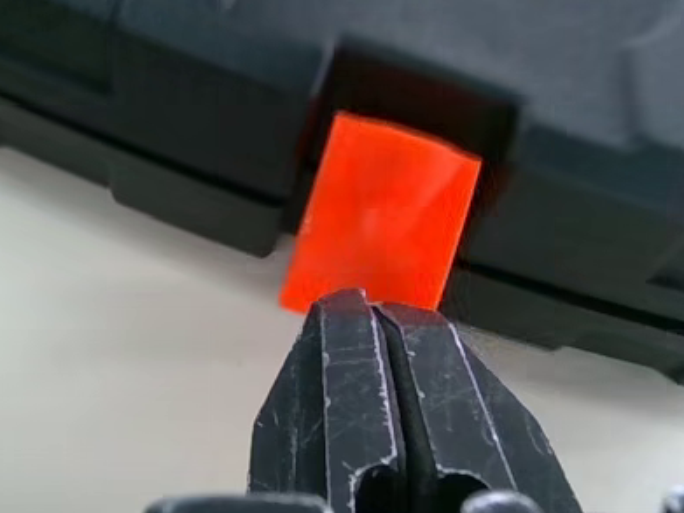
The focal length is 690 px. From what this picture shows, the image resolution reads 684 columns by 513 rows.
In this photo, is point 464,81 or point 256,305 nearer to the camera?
point 464,81

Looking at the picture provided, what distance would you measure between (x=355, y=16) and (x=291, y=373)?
0.075 meters

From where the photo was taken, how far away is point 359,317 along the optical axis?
0.080 m

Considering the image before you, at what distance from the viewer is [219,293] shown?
15.9cm

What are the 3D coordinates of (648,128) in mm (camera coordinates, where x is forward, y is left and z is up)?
(126, -55, 23)

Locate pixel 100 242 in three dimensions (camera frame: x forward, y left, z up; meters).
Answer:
(0.159, 0.056, 0.003)

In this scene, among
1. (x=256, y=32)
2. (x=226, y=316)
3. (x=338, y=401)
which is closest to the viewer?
(x=338, y=401)

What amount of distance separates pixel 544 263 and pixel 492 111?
0.035 meters

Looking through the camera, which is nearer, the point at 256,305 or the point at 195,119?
the point at 195,119

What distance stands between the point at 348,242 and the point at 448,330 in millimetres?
43

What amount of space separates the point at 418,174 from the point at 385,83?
0.060 feet

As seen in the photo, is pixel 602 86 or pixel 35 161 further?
pixel 35 161

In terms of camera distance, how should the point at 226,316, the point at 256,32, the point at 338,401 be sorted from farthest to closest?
the point at 226,316 > the point at 256,32 > the point at 338,401

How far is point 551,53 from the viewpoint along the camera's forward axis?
13.2 cm

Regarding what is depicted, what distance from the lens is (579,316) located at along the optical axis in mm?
148

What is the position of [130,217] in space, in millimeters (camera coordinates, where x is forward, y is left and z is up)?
(165, 51, 9)

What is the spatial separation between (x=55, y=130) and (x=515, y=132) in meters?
0.092

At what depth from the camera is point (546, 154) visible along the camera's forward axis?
0.398 feet

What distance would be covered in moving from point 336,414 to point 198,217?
0.100 metres

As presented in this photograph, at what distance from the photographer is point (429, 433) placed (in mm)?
64

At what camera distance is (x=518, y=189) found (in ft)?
0.410

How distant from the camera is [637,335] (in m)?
0.152

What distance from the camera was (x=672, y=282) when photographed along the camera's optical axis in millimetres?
138
